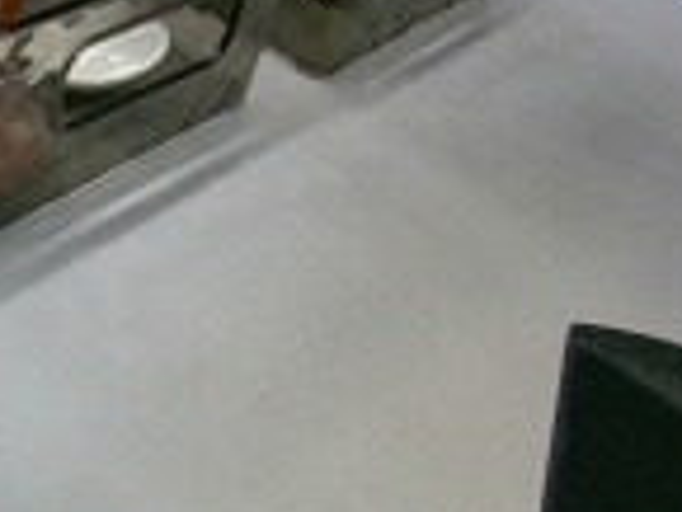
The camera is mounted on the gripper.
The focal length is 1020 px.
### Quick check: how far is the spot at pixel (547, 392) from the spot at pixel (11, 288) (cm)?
16.6

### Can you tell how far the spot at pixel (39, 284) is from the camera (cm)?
28.9

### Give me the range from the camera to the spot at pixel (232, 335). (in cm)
30.3

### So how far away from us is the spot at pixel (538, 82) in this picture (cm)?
47.8

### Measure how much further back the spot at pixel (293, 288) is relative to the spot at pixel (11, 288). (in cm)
4.3

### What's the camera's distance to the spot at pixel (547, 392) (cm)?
33.4

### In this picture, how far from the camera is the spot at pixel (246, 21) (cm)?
34.7

